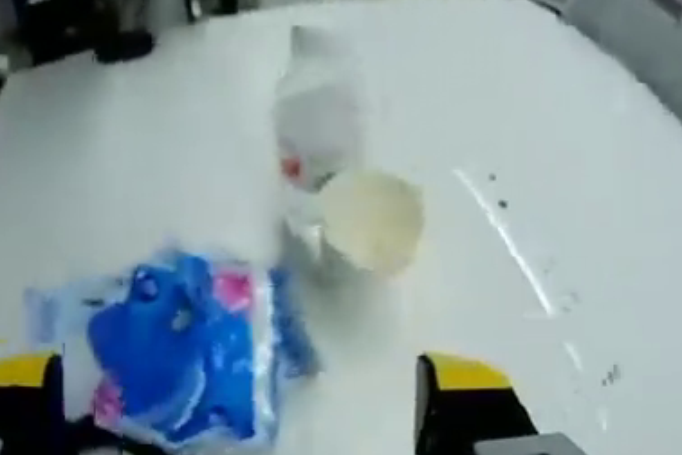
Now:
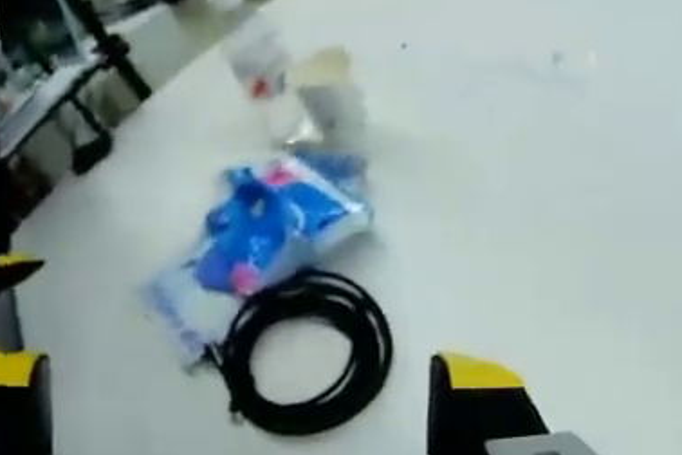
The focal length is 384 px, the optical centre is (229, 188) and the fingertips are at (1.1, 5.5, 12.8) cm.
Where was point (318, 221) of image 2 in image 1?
[214, 403]
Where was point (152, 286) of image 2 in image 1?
[47, 300]
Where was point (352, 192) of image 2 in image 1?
[279, 391]
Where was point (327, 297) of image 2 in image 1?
out of view
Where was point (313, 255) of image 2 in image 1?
[174, 446]
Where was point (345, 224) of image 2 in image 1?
[230, 442]
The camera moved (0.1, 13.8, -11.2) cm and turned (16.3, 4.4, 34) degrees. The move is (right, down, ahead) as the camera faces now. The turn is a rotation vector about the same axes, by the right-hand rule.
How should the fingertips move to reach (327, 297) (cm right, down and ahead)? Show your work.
Same point in image 1: out of view, so can't triangulate
Depth by eye: about 24.1 cm
Right of the camera: about 6.5 cm
Down from the camera: about 7.2 cm
Offset = (right, down, depth) - fingertips = (6.5, 7.2, 24.1) - (1.1, 5.5, 12.8) = (5.4, 1.7, 11.3) cm
Between the fingers? no
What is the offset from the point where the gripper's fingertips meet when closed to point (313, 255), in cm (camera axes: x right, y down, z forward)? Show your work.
Same point in image 1: (174, 446)
Lens distortion: too large to triangulate
Depth by eye: about 24.7 cm
Right of the camera: about 5.6 cm
Down from the camera: about 4.5 cm
Offset = (right, down, depth) - fingertips = (5.6, 4.5, 24.7) - (1.1, 5.5, 12.8) = (4.5, -1.0, 11.9) cm
Between the fingers? no
